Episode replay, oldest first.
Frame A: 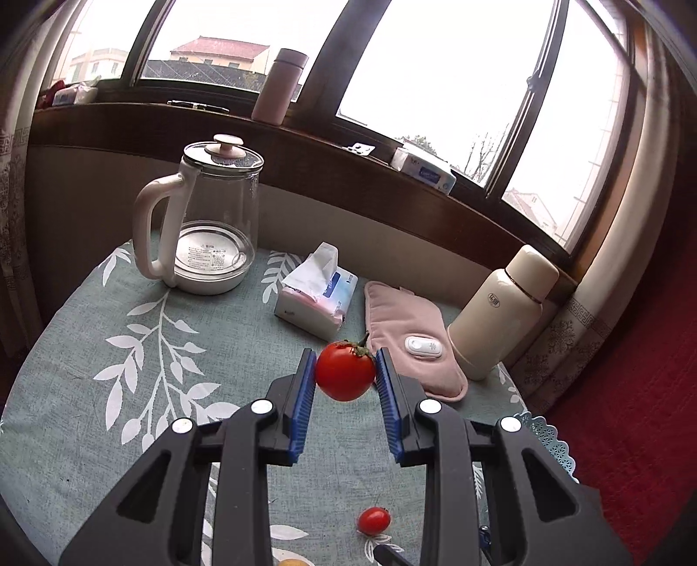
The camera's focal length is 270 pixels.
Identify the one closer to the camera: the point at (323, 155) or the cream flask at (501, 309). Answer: cream flask at (501, 309)
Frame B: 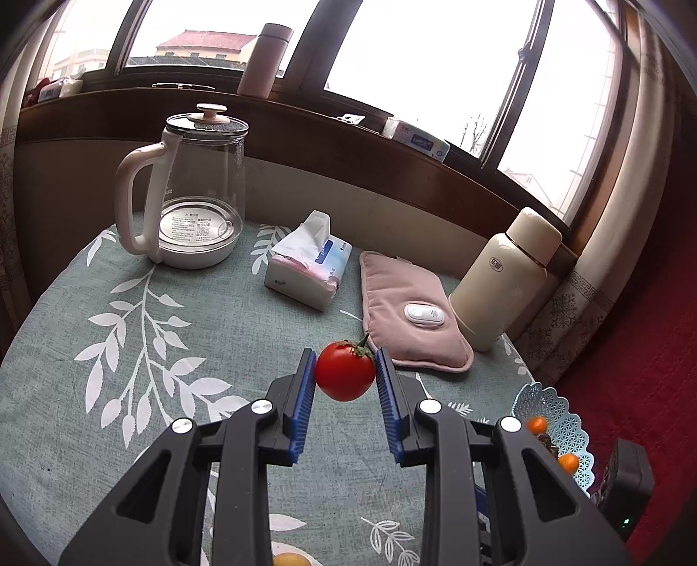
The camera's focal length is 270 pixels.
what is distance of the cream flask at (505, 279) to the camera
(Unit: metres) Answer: 0.360
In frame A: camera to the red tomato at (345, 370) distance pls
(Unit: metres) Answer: 0.109
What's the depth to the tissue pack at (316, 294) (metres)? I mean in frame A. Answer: 0.364
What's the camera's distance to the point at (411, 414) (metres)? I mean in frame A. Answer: 0.076
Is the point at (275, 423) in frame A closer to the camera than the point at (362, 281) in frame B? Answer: yep
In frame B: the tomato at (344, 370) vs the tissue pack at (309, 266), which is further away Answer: tissue pack
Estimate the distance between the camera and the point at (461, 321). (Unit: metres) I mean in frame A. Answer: 0.447
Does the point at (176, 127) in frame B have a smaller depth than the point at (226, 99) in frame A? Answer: yep
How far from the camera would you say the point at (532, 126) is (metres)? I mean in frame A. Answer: 0.531
